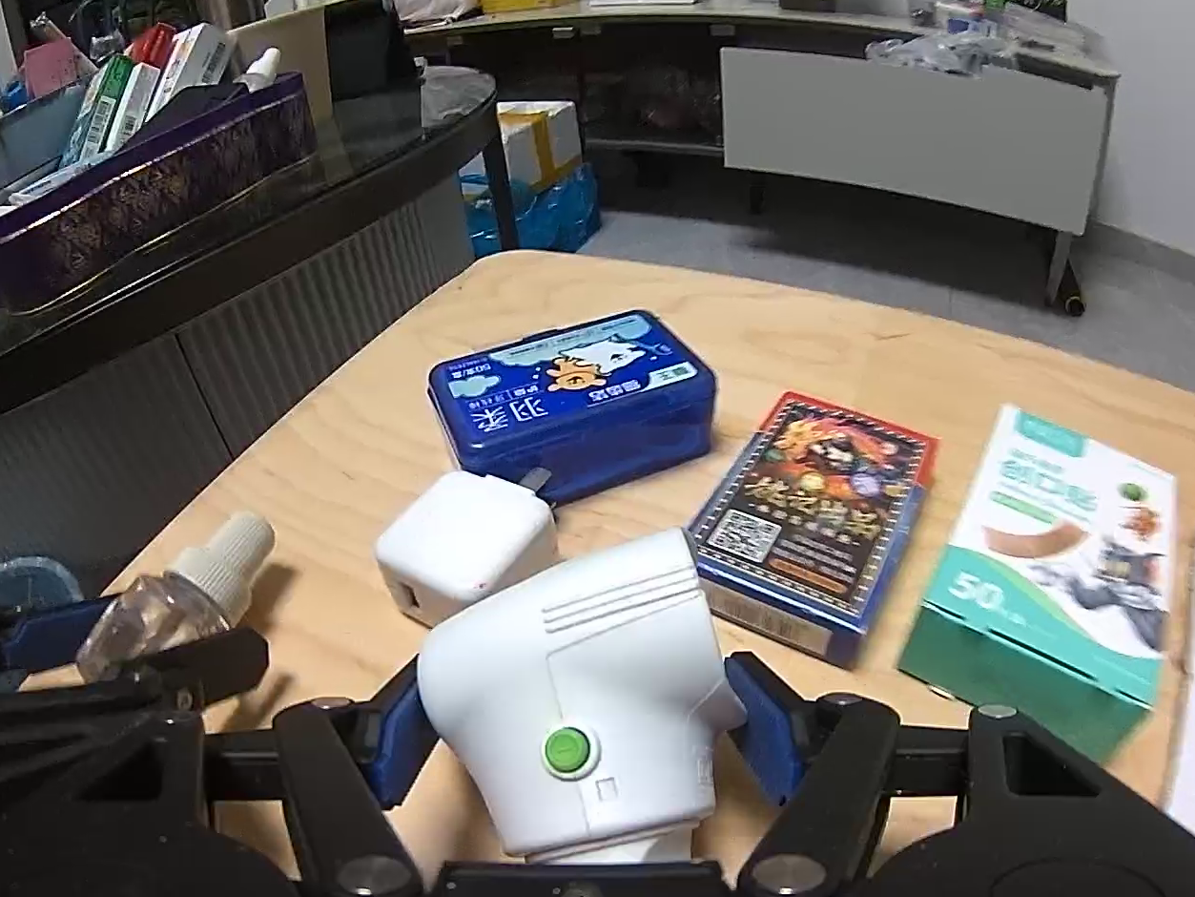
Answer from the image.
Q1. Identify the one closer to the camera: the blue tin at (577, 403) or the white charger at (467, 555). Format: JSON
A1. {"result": "white charger"}

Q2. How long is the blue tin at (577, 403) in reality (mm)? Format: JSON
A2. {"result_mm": 90}

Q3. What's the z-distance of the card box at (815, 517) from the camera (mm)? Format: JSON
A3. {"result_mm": 197}

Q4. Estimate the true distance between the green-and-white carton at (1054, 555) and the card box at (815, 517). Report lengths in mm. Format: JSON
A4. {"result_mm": 70}

